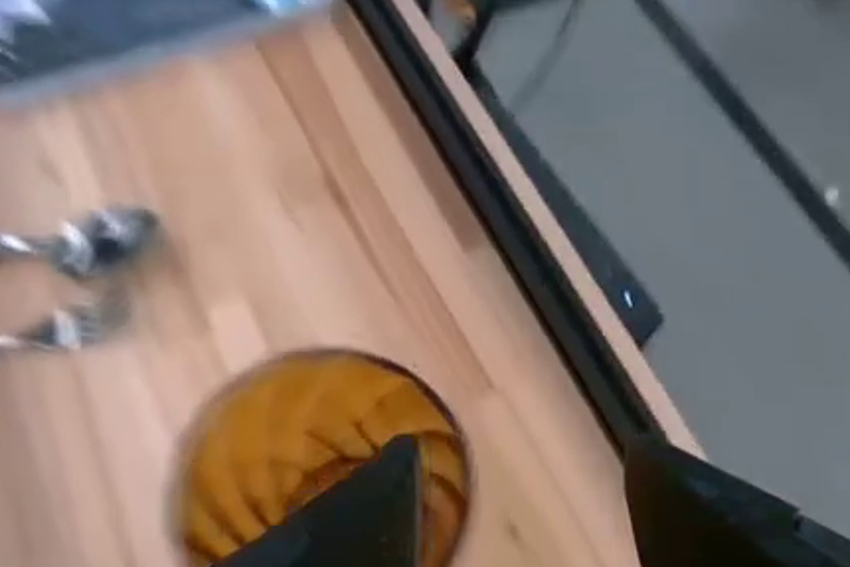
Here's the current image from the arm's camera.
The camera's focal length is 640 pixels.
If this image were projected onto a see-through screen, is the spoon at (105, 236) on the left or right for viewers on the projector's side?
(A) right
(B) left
B
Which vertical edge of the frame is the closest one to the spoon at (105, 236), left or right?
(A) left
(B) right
A
